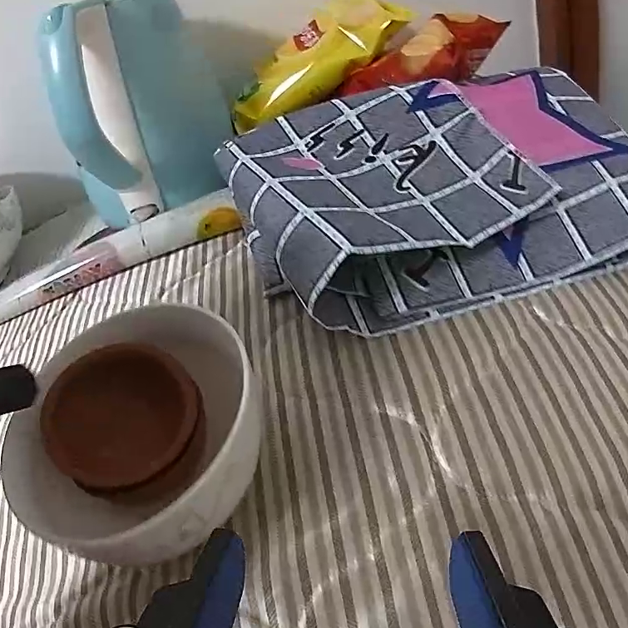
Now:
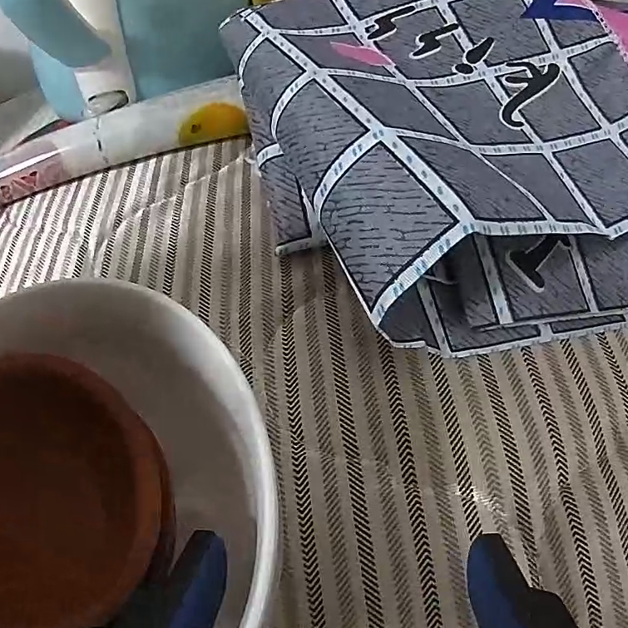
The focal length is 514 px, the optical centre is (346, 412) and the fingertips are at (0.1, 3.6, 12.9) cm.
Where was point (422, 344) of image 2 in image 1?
[347, 328]
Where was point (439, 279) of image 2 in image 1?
[361, 294]
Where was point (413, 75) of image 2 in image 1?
[336, 171]
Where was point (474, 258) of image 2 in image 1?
[378, 276]
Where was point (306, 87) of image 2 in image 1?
[266, 192]
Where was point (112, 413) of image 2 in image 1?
[172, 372]
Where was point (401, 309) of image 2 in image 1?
[333, 310]
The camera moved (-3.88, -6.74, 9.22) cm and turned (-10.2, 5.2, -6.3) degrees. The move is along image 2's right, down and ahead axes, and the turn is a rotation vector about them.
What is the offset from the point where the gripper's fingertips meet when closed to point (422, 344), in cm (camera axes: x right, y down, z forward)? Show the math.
In image 1: (347, 328)
Lens distortion: small
With the camera's turn undone = (347, 328) rotated by (10.2, -5.2, 6.3) degrees = (314, 228)
Parallax in y = 228 − 344 = -116 px
Pixels from centre = 228 − 412 = -184 px
Depth = (focal length × move down − pixels from centre × move ahead) / parallax = (514 × (-6.74) − (-184) × 9.22) / (-116) = (-3464.36 − (-1696.48)) / (-116) = -1767.88 / (-116) = 15.2 cm
Right of the camera = (x − centre x) × depth / focal length = (422 − 346) × 15.2 / 514 = 2.2 cm
Down from the camera = (y − centre y) × depth / focal length = (344 − 412) × 15.2 / 514 = -2.0 cm
Offset = (right, down, depth) − fingertips = (2.2, -2.0, 15.2) − (0.1, 3.6, 12.9) = (2.1, -5.6, 2.3) cm
Between the fingers? no
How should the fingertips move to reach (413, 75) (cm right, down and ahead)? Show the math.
In image 1: (336, 171)
Lens distortion: too large to triangulate
Depth by eye ≈ 17.0 cm
Right of the camera ≈ 2.7 cm
Down from the camera ≈ -13.3 cm
Offset = (right, down, depth) − fingertips = (2.7, -13.3, 17.0) − (0.1, 3.6, 12.9) = (2.6, -16.9, 4.1) cm
Between the fingers? no
